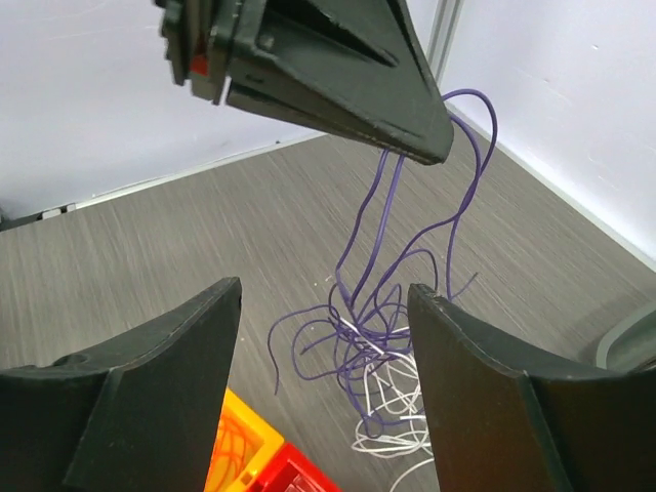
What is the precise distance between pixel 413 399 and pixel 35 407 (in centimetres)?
37.5

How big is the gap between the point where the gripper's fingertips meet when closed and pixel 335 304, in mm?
299

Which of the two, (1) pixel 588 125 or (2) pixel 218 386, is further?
(1) pixel 588 125

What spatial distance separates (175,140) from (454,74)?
0.49 m

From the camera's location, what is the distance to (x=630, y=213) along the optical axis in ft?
1.74

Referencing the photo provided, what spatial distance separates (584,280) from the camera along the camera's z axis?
483 mm

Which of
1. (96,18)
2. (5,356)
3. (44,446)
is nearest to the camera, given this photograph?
(44,446)

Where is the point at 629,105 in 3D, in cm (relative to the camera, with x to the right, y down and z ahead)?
(37.0, -17.3, 48.9)

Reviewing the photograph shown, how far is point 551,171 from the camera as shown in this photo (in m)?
0.61

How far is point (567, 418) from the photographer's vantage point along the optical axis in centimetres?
5.1

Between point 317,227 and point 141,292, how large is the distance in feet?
0.72

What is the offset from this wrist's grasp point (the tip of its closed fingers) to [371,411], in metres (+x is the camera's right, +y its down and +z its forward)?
(0.042, 0.137, 0.223)

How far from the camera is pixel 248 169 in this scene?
579mm

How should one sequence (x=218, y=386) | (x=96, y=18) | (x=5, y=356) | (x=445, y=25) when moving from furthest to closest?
1. (x=445, y=25)
2. (x=96, y=18)
3. (x=5, y=356)
4. (x=218, y=386)

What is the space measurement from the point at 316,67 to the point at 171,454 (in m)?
0.11

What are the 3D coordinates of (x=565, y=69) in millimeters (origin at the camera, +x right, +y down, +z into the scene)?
(321, -240, 542)

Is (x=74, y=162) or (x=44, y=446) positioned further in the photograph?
(x=74, y=162)

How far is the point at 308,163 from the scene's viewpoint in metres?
0.59

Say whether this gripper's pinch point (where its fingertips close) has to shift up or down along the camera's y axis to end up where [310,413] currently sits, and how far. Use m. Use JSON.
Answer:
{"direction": "down", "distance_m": 0.137}

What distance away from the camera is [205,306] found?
11.3cm

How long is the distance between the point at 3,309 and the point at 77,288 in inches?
2.80

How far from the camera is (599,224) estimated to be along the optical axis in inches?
21.91

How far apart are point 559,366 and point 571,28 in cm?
60.5

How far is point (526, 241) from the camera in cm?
51.9

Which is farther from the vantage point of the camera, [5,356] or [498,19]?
[498,19]

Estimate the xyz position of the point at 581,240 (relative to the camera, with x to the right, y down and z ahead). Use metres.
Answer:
(0.333, -0.007, 0.525)

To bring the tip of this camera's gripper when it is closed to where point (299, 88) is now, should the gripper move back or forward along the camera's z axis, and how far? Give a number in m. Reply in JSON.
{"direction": "back", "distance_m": 0.033}
